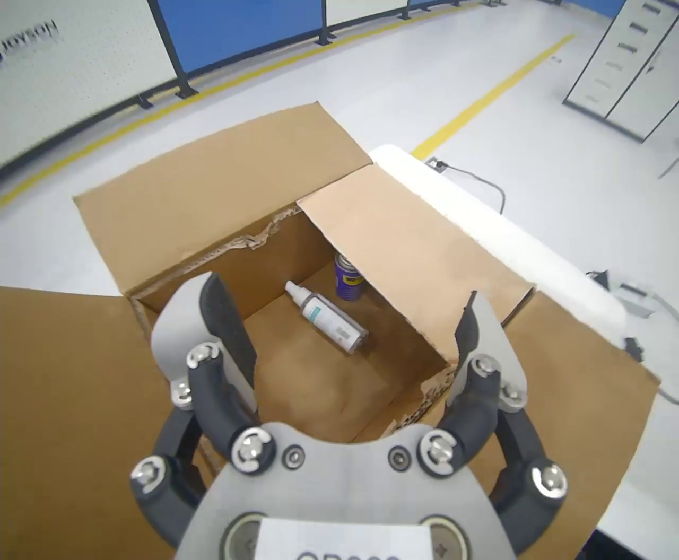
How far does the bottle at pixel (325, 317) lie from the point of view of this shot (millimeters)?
Somewhere near 339 millimeters.
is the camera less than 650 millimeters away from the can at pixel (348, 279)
yes
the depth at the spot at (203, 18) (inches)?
63.9 inches from the camera.
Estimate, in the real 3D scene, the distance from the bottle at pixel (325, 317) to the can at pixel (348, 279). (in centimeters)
roughly 6.2 centimeters
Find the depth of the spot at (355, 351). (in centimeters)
The depth is 35.4 centimeters.
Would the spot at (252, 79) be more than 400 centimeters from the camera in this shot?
no
